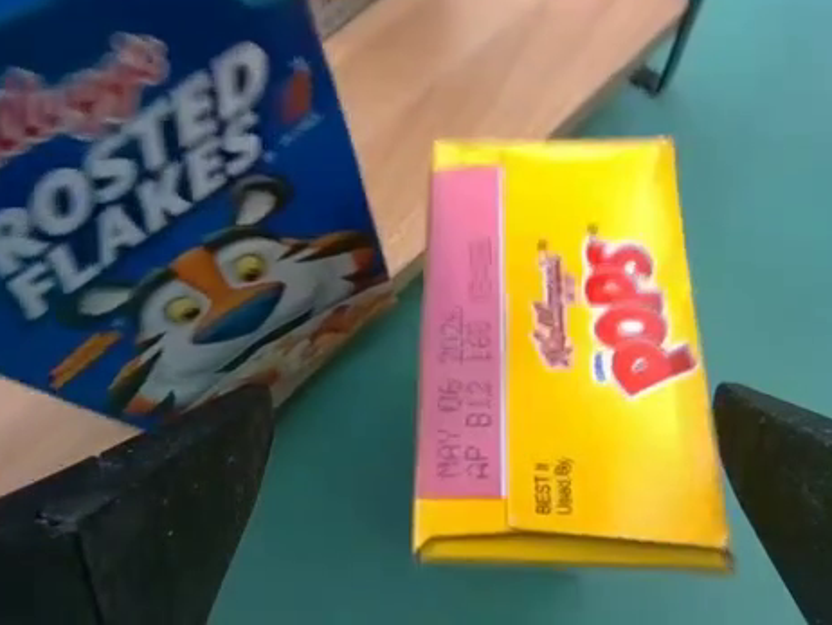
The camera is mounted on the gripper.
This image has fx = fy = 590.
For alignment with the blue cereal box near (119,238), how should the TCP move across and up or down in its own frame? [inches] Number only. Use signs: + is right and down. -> (-2, -1)
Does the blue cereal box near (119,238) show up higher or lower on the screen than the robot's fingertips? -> higher
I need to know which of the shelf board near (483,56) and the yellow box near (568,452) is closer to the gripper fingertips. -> yellow box
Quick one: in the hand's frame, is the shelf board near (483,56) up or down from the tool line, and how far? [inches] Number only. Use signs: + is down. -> -3
